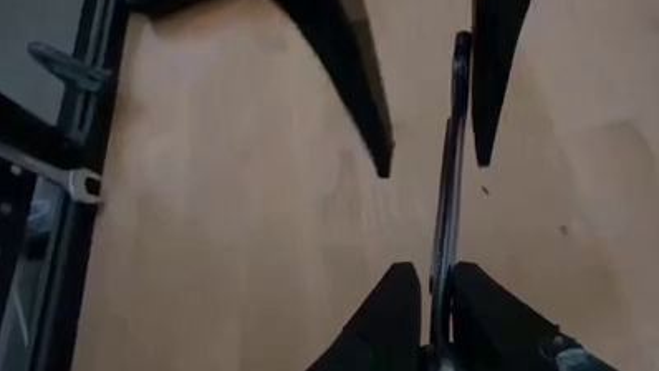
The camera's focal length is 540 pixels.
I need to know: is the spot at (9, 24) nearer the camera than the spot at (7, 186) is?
nope

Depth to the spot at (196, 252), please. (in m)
0.379 meters

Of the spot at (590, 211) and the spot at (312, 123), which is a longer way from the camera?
the spot at (312, 123)

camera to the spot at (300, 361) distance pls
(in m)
0.308 meters

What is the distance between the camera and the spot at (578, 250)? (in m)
0.270 meters

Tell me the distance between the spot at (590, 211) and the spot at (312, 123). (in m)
0.201 meters

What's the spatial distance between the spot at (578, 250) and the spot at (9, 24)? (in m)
2.630 meters

